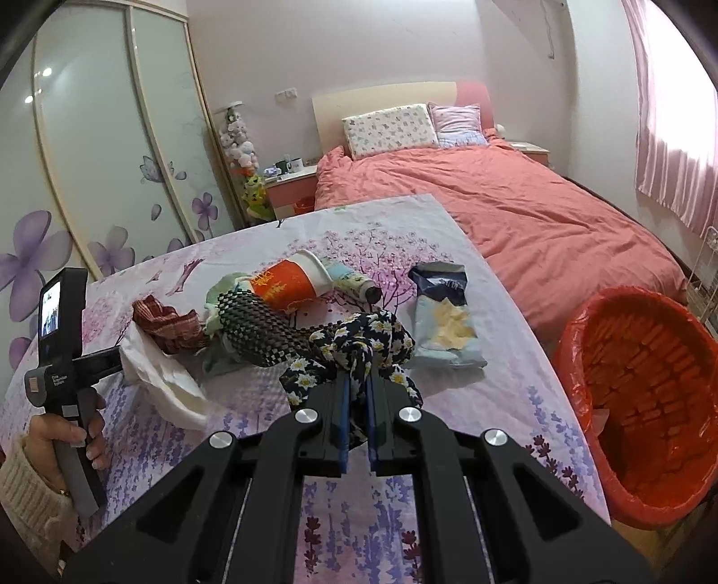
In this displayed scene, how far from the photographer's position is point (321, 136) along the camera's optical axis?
1.853 metres

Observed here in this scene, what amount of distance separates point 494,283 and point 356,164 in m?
1.613

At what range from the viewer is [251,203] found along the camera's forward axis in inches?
80.91

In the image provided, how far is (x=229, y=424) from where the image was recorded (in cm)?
18.1

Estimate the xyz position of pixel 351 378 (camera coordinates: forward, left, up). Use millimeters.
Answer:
(97, 3, -31)

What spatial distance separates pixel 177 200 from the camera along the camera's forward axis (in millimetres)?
1333

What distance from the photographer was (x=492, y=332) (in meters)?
0.207

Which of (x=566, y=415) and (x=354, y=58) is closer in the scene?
(x=566, y=415)

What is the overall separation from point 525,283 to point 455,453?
64.6 centimetres

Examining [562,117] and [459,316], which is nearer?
[459,316]

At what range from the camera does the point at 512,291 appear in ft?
1.895

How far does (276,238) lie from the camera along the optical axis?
413mm

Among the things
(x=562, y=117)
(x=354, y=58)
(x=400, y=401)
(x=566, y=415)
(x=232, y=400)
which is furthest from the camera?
(x=562, y=117)

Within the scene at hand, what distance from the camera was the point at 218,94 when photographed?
157.3 cm

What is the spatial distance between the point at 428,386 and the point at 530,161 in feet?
5.905

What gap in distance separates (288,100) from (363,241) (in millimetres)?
2040

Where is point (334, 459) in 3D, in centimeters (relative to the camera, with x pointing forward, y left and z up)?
(6.2, 0.6, -4.3)

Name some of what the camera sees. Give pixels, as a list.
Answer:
- dark floral cloth [359, 341]
